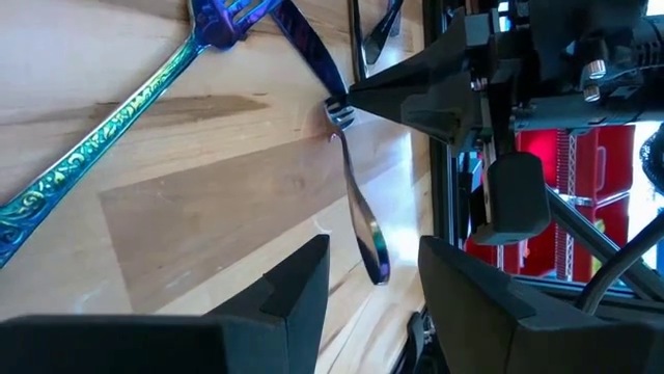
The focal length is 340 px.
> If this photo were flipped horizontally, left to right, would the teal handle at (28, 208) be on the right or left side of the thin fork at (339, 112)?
Right.
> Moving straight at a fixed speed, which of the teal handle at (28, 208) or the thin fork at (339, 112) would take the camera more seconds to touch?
The thin fork.
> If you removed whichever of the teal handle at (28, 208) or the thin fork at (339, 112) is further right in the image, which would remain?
The teal handle.
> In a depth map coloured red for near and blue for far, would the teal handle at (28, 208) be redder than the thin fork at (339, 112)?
Yes.
